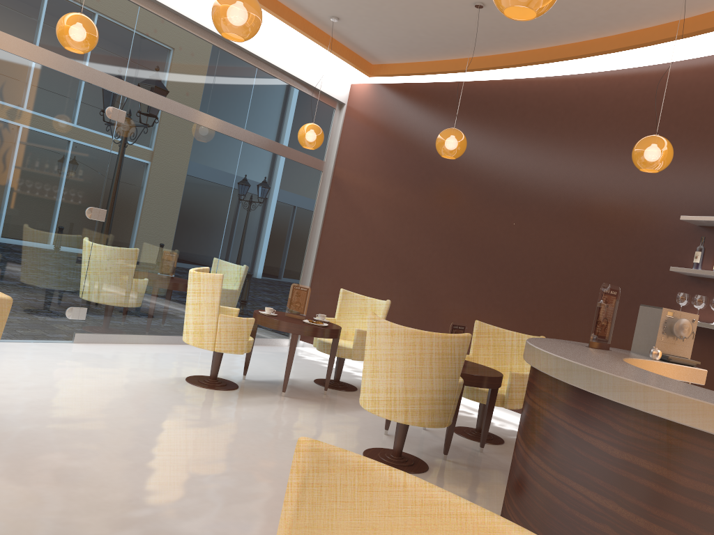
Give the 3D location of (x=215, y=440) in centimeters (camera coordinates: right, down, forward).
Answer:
(-93, 114, 407)

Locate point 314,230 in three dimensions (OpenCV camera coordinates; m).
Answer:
(-0.60, -0.53, 8.74)

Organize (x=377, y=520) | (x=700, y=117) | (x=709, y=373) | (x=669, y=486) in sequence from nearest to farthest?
(x=377, y=520), (x=669, y=486), (x=709, y=373), (x=700, y=117)

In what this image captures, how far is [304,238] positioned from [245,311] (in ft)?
4.49

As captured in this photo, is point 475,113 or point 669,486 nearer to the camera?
point 669,486

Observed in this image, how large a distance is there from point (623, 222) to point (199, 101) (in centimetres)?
463

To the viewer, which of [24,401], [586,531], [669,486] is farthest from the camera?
[24,401]

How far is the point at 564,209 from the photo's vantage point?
6544 mm

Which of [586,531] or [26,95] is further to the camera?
[26,95]

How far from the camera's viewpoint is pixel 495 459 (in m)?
4.98

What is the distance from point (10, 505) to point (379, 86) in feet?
22.9

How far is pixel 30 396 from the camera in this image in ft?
13.8

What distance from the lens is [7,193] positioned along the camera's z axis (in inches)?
213

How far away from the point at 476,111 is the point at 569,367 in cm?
537

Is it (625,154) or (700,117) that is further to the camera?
(625,154)

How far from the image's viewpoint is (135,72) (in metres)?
6.18

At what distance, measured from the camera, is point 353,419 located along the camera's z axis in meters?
5.36

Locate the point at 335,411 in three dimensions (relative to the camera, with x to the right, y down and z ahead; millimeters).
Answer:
(-189, 1281, 5502)

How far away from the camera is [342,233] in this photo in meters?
8.52

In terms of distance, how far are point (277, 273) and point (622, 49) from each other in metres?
4.83

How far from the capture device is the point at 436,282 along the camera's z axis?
24.8 feet

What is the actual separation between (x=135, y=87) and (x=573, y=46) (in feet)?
14.7

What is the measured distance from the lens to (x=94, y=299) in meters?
6.23
